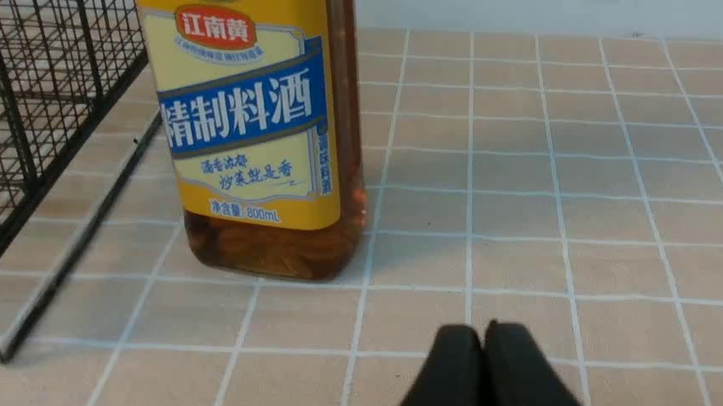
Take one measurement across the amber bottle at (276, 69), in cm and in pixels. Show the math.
Physical size ≈ 7.5 cm
Edge pixels: (154, 76), (356, 66)
Size in the image = √((356 − 154)² + (76 − 66)²) = 202 px
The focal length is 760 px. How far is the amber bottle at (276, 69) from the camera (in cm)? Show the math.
Depth = focal length × physical size ÷ size in the image = 760 × 7.5 ÷ 202 = 28.2 cm
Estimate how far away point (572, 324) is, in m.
0.338
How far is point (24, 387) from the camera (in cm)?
30.1
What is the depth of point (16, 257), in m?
0.360
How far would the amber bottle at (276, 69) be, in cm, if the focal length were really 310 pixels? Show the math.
Depth = focal length × physical size ÷ size in the image = 310 × 7.5 ÷ 202 = 11.5 cm
